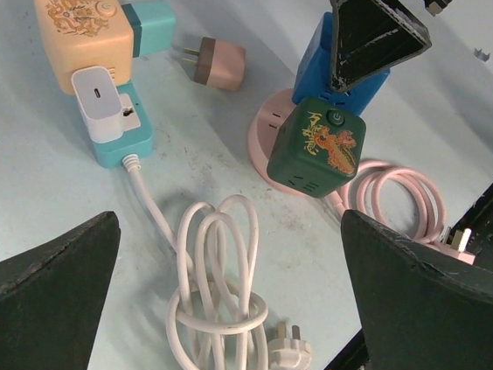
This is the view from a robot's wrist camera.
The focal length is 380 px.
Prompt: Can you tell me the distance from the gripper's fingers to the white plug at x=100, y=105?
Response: ~161 millimetres

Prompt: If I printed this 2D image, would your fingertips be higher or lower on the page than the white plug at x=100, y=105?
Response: lower

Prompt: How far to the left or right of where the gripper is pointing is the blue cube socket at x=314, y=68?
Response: 65 millimetres to the right

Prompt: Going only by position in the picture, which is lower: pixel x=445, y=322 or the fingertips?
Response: pixel x=445, y=322

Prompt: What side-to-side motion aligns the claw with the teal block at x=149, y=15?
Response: 67 millimetres to the left

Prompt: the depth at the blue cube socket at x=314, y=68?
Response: ~297 millimetres

